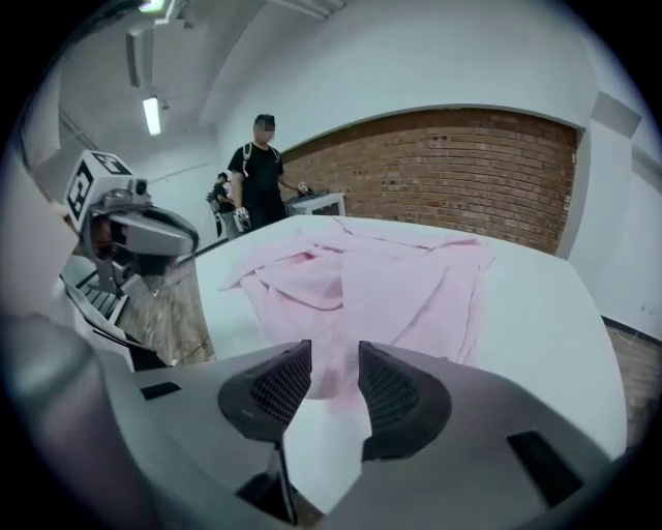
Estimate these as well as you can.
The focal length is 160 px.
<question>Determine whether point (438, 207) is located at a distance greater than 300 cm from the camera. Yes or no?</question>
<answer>no</answer>
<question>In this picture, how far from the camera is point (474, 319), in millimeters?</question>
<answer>159</answer>
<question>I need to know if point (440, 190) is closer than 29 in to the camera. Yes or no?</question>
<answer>no</answer>
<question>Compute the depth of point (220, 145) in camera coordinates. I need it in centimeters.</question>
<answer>265.9</answer>
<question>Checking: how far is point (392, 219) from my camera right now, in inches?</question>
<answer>57.6</answer>
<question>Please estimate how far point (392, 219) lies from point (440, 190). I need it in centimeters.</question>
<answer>51.9</answer>
